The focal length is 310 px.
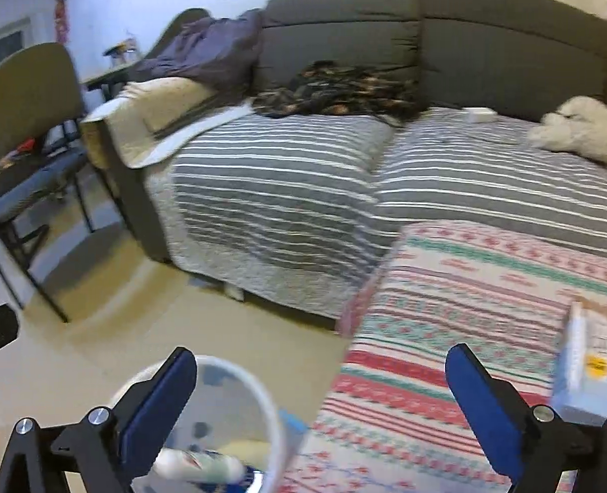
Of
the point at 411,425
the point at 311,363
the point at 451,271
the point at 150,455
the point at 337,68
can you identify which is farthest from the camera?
the point at 337,68

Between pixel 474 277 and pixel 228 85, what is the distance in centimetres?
86.9

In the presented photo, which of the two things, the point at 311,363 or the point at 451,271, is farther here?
the point at 311,363

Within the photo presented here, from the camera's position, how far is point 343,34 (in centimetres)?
76.0

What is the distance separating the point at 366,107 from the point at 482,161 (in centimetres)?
31.3

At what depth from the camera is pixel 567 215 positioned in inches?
11.59

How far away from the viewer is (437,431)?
0.172 metres

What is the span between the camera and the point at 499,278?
27.2 cm

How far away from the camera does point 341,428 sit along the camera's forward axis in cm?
19.1

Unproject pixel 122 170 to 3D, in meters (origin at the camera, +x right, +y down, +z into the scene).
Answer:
(-0.473, -0.204, 0.696)

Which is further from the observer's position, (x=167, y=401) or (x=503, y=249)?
(x=503, y=249)

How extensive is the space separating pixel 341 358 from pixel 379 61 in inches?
30.22

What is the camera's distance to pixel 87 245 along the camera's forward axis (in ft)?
3.708

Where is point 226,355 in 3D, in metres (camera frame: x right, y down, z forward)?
(-0.169, 0.232, 0.625)

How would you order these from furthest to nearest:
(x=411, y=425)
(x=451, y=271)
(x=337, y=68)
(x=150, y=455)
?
(x=337, y=68) → (x=451, y=271) → (x=411, y=425) → (x=150, y=455)

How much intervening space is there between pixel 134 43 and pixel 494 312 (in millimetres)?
2094

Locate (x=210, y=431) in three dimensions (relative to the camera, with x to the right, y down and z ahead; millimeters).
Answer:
(-120, 229, 326)

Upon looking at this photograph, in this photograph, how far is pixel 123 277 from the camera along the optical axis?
900 millimetres

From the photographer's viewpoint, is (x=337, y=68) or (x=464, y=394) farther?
(x=337, y=68)

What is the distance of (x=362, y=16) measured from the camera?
72.9 cm

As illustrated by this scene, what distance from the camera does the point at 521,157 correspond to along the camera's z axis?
39.0 centimetres

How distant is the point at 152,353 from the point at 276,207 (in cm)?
47.1

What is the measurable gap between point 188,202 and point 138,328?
379 mm
